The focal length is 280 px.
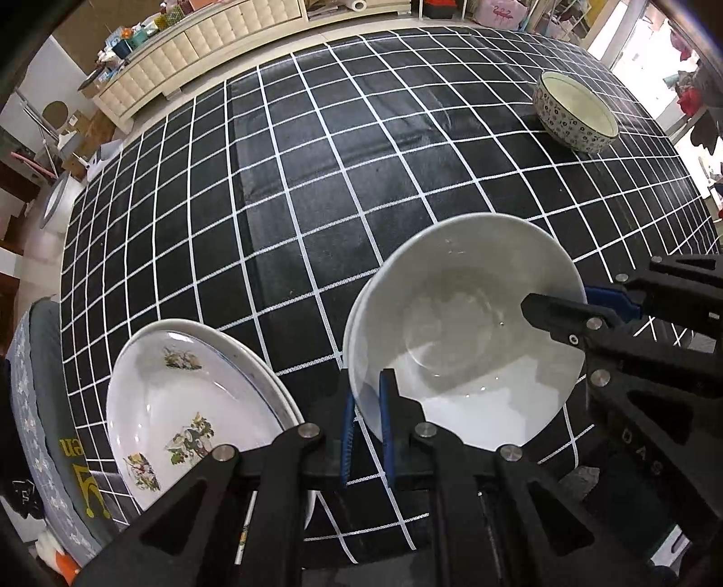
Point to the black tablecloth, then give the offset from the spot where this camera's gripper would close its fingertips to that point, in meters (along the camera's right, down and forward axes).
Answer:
(316, 202), offset (-0.039, -0.115, 0.078)

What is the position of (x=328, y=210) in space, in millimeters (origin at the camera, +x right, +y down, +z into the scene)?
(-29, -72, 207)

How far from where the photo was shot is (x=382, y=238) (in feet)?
0.656

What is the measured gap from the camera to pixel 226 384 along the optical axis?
0.159 metres

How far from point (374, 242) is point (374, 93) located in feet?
0.592

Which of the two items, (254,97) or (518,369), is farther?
(254,97)

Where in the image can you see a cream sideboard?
[194, 50]

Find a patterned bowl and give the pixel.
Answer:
[573,110]

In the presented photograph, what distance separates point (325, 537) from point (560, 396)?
0.197 m

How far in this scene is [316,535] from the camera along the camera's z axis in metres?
0.159

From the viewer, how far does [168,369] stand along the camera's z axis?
16.3cm

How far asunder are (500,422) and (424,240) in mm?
99

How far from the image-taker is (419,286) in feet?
0.429

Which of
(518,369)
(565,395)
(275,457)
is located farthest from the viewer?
(518,369)

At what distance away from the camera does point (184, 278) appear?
206mm

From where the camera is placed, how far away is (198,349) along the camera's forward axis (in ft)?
0.485

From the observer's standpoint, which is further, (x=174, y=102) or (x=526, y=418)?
(x=174, y=102)

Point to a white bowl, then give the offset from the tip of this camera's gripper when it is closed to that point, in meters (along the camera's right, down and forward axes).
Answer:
[461,333], offset (0.051, -0.018, 0.009)

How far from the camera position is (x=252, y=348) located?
0.627 ft

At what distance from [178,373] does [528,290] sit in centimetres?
23.2

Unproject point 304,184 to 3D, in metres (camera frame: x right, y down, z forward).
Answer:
(-0.051, -0.099, 0.213)
